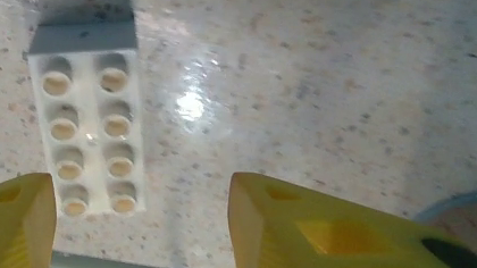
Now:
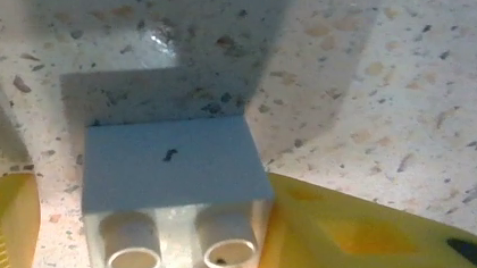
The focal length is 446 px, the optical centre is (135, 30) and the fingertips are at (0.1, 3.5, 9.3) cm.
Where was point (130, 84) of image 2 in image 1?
out of view
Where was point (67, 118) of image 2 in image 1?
[14, 23]
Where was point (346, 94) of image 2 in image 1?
[184, 4]
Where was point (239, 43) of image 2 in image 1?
out of view
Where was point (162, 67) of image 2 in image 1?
out of view
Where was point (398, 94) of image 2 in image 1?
[218, 4]
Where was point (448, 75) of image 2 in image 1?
out of view
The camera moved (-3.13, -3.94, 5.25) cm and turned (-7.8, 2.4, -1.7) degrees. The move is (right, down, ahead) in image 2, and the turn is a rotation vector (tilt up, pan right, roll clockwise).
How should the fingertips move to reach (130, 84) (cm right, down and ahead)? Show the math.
In image 1: out of view, so can't triangulate
Estimated depth ~ 8.1 cm
Right of the camera = (x - centre x) * depth / focal length = (130 - 135) * 8.1 / 446 = -0.1 cm
Down from the camera = (y - centre y) * depth / focal length = (84 - 30) * 8.1 / 446 = 1.0 cm
From the fingertips = (right, down, depth) - fingertips = (-0.1, 1.0, 8.1) - (0.1, 3.5, 9.3) = (-0.2, -2.5, -1.2) cm
If I closed now, would that point be between the fingertips? no
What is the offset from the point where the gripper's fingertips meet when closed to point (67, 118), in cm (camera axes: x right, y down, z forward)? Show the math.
In image 1: (14, 23)
Lens distortion: small
Corrected for the turn = (14, 23) rotated by (7.8, -2.4, 1.7) degrees = (-7, -43)
Shift in y = -43 - 118 = -161 px
Pixels from centre = -43 - 30 = -73 px
Depth = (focal length * move down - pixels from centre * move ahead) / shift = (446 * (-3.94) - (-73) * 5.25) / (-161) = (-1757.24 - (-383.25)) / (-161) = -1373.99 / (-161) = 8.5 cm
Right of the camera = (x - centre x) * depth / focal length = (67 - 135) * 8.5 / 446 = -1.3 cm
Down from the camera = (y - centre y) * depth / focal length = (118 - 30) * 8.5 / 446 = 1.7 cm
From the fingertips = (right, down, depth) - fingertips = (-1.3, 1.7, 8.5) - (0.1, 3.5, 9.3) = (-1.4, -1.8, -0.8) cm
If I closed now, would that point be between the fingertips? no
